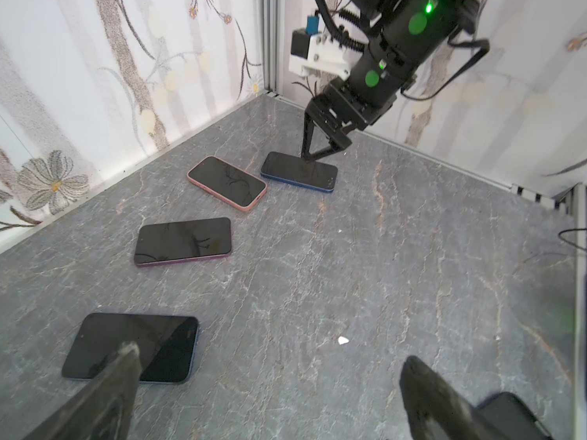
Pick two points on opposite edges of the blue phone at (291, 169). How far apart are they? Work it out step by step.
True span ≈ 14.5 cm
Opposite edges: (263, 163), (335, 180)
Apparent span = √((335 - 263)² + (180 - 163)²) = 74 px
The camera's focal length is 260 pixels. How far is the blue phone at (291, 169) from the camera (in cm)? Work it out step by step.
Depth = focal length × true span / apparent span = 260 × 14.5 / 74 = 50.9 cm
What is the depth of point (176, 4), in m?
0.512
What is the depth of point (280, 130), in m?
0.628
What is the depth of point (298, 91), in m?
0.771
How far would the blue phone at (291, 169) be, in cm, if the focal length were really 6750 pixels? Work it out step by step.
Depth = focal length × true span / apparent span = 6750 × 14.5 / 74 = 1322.6 cm
